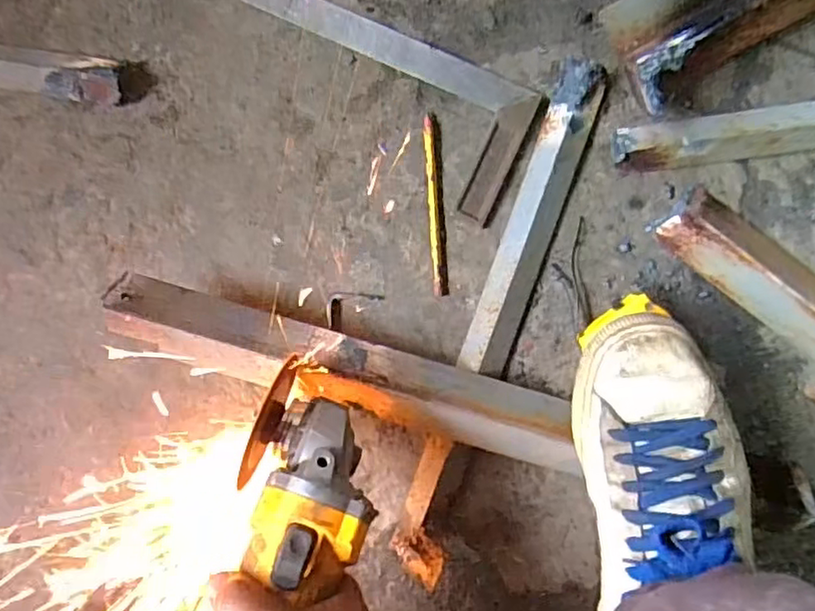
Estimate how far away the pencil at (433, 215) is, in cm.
50.9
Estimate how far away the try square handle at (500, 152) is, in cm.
50.4
